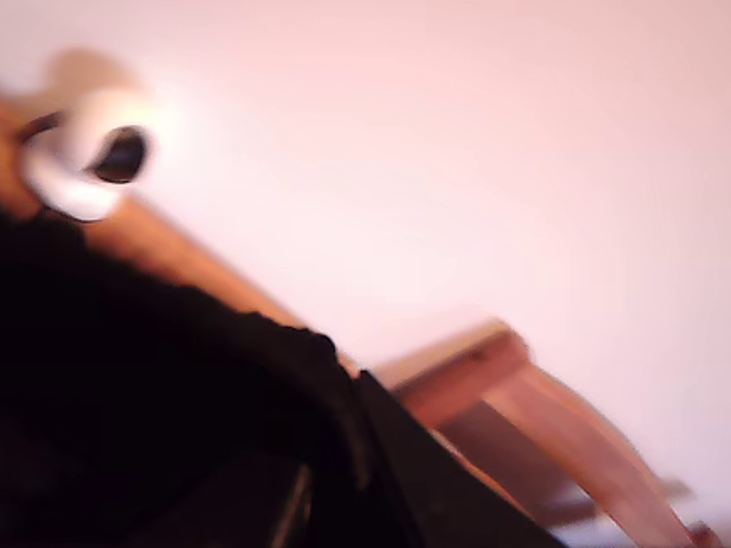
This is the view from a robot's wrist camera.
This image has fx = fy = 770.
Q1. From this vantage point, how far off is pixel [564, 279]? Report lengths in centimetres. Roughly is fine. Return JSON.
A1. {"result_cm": 72}

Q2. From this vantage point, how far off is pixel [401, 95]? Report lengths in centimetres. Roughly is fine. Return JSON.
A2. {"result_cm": 62}

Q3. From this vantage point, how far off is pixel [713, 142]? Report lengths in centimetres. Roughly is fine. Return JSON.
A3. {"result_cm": 60}

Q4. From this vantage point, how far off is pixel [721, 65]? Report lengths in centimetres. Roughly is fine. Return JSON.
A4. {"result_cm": 56}

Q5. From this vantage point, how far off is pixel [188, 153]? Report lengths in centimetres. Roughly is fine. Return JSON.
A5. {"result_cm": 69}

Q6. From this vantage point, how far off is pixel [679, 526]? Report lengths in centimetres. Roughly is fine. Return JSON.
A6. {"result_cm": 89}

